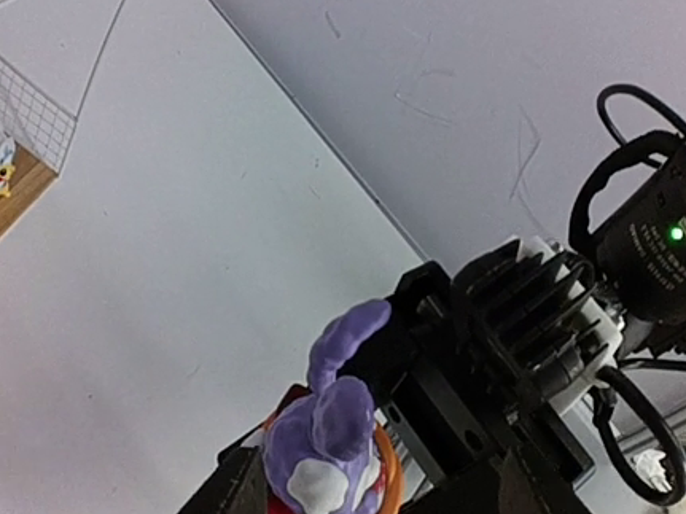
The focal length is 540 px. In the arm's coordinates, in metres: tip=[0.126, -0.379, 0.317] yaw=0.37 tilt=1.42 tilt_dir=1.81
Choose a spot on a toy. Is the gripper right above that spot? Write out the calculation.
Toy: at (325, 435)
Spot straight below the gripper: below the picture
Gap right in the picture ~ 0.001 m
Gap up in the picture ~ 0.018 m
Picture right, in the arm's axes = (cos(yaw), sin(yaw)) = (cos(0.37), sin(0.37)) = (0.932, 0.362)
Picture up, in the arm's axes = (-sin(yaw), cos(yaw)) = (-0.362, 0.932)
Move = gap right * picture right + gap up * picture up = 0.001 * (0.932, 0.362) + 0.018 * (-0.362, 0.932) = (-0.006, 0.017) m
Goal = tip + move = (0.126, -0.379) + (-0.006, 0.017) = (0.120, -0.362) m
Distance to move = sqrt((-0.006)**2 + 0.017**2) = 0.018 m
Lined up (within 0.02 m)? 0.018 < 0.02, so yes
